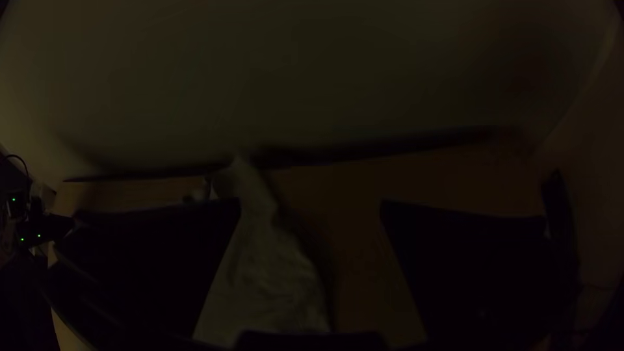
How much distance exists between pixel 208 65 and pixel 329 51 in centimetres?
10.8

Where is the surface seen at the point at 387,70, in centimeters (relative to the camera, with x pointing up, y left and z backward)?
(7.2, -7.1, -19.1)

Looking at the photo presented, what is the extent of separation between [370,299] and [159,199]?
1.031ft

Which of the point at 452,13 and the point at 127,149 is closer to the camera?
the point at 452,13

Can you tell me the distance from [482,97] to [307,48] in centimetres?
22.6

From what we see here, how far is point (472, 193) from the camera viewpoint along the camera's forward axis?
0.211 meters

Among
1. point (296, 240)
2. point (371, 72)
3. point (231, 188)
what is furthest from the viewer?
point (231, 188)

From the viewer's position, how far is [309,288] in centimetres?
19.4

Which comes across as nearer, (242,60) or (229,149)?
(242,60)

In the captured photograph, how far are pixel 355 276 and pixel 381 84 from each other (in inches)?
7.60

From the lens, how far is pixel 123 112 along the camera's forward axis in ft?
0.680

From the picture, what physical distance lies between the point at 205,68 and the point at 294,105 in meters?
0.096

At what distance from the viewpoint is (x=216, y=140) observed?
269 mm

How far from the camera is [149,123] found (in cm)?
23.1

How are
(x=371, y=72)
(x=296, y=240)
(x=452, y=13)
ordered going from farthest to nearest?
(x=296, y=240) > (x=371, y=72) > (x=452, y=13)

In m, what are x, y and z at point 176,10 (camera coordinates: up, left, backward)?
(0.106, 0.104, -0.125)

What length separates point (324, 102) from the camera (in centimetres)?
22.4

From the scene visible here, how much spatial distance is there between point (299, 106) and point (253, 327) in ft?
0.800

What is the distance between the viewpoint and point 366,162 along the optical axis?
0.258 m

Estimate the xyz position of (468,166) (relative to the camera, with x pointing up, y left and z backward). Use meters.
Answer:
(-0.022, -0.197, -0.229)

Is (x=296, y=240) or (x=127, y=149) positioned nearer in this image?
(x=296, y=240)

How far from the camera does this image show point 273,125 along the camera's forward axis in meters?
0.251

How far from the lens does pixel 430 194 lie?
0.223 metres
